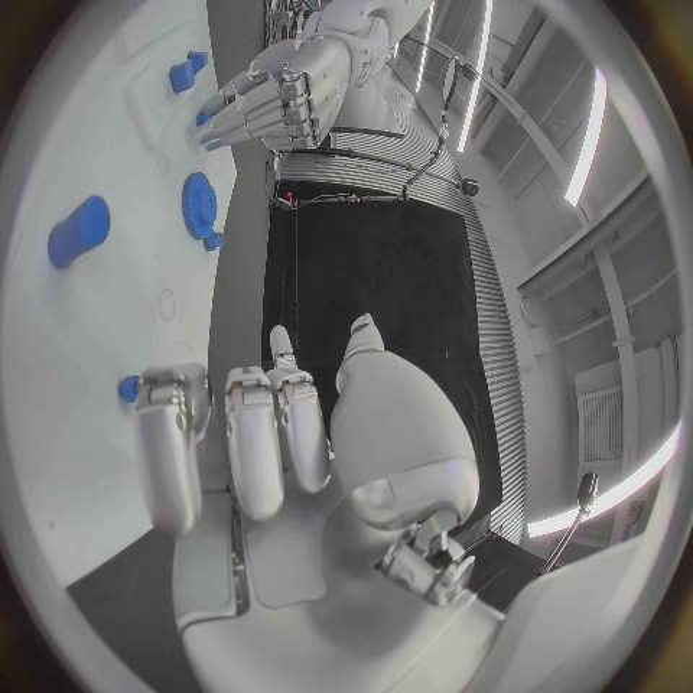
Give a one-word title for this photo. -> Robotics
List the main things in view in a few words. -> robot hands, blue parts, white table, ceiling lights
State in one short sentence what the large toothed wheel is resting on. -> The large toothed wheel is on the white table.
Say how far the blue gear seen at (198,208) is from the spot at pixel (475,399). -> That's roughly 1.482 metres.
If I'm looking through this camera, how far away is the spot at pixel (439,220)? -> 1.165 metres.
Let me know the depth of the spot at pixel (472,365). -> It's 1.157 metres away.
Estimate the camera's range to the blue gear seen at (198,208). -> It's about 0.159 metres away.
